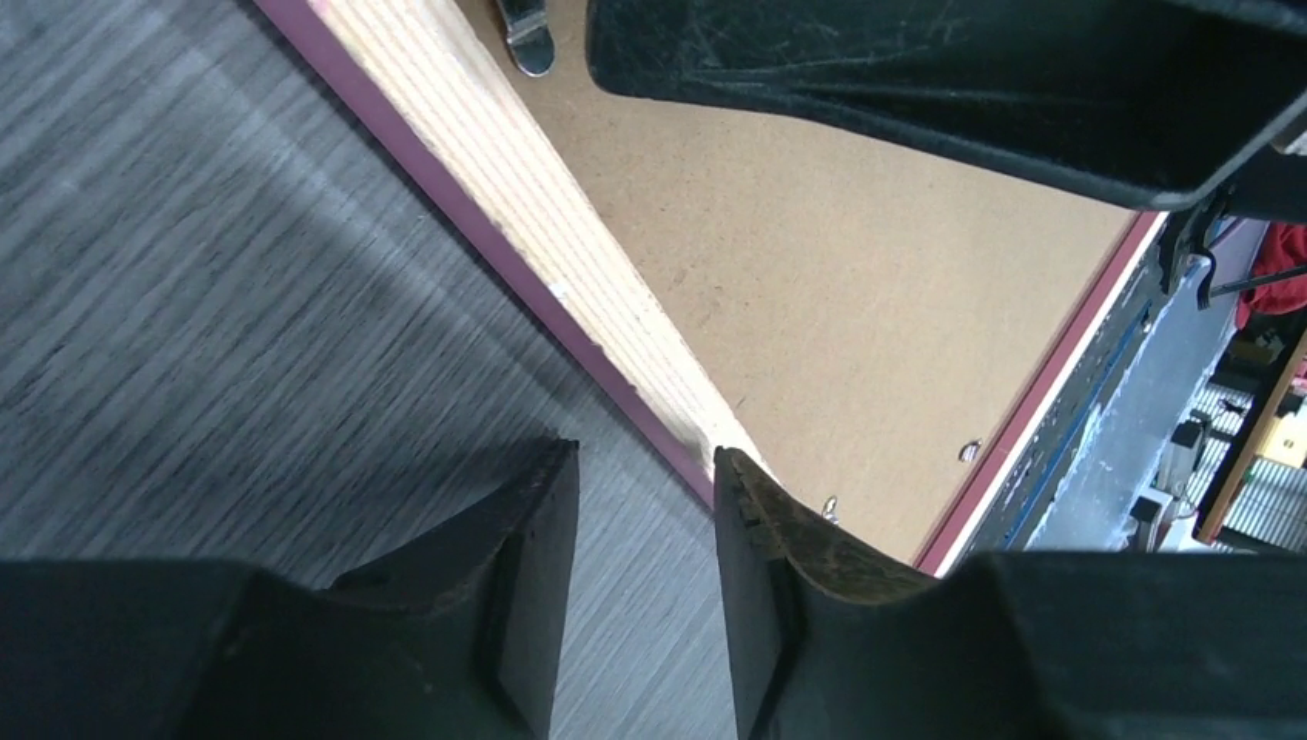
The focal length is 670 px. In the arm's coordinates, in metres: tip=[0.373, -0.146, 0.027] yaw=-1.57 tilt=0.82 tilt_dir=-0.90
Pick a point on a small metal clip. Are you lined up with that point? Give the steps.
Small metal clip: at (529, 37)
Going straight down, the gripper lands at: (609, 434)
Error right in the picture ≈ -0.021 m
Error up in the picture ≈ 0.082 m
Picture right, in the arm's axes = (cos(yaw), sin(yaw)) = (cos(-1.57), sin(-1.57)) = (0.001, -1.000)
Picture up, in the arm's axes = (-sin(yaw), cos(yaw)) = (1.000, 0.001)
Move = error right · picture right + error up · picture up = -0.021 · (0.001, -1.000) + 0.082 · (1.000, 0.001) = (0.082, 0.021) m
Goal = tip + move = (0.373, -0.146) + (0.082, 0.021) = (0.455, -0.125) m
Length of the move = √(0.082² + 0.021²) = 0.085 m
Lined up (within 0.02 m)? 0.085 ≥ 0.02, so no
